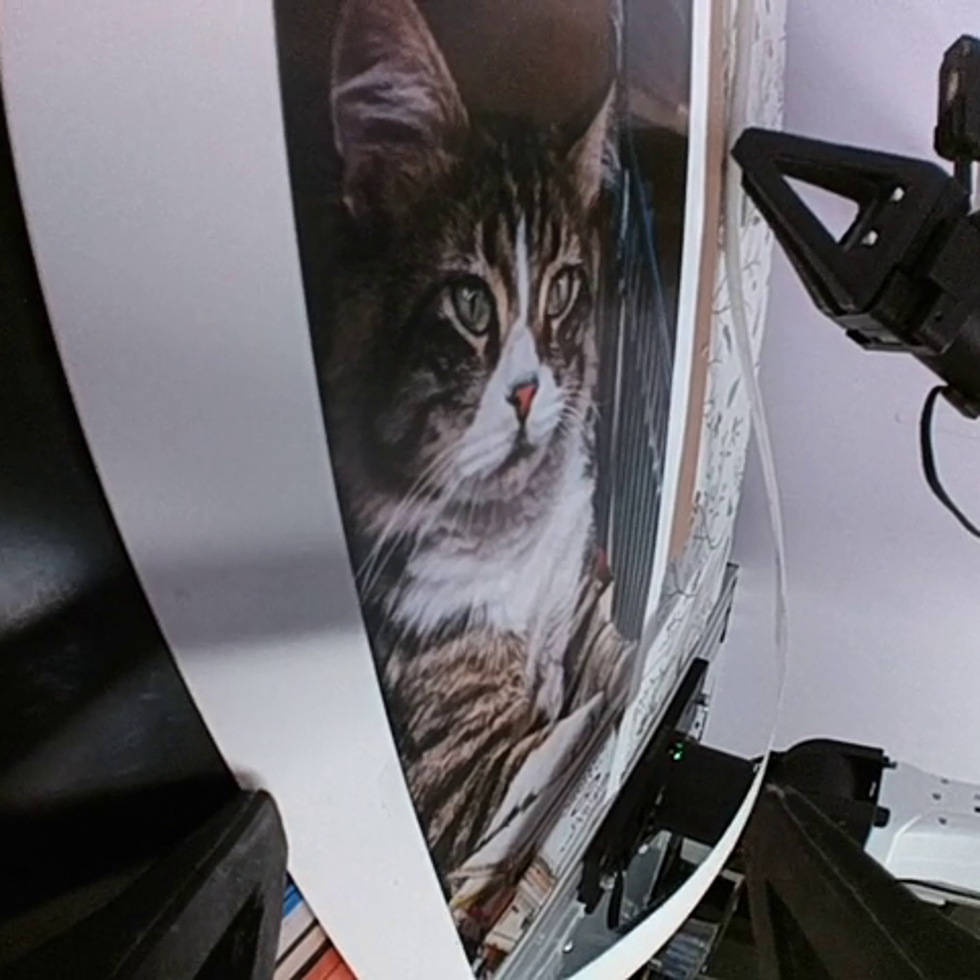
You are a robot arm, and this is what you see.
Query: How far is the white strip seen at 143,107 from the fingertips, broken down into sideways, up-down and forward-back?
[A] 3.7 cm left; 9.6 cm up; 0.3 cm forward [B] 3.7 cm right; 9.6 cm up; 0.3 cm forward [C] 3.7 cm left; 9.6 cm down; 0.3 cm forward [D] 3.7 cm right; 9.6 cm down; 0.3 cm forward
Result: A
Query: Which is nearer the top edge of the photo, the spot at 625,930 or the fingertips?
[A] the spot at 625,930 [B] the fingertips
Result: B
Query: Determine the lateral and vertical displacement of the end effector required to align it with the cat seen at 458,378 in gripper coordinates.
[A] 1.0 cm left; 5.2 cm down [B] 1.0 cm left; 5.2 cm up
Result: B
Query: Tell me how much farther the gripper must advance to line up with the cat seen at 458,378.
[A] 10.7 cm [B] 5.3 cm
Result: B
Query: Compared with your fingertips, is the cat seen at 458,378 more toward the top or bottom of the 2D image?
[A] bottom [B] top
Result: B
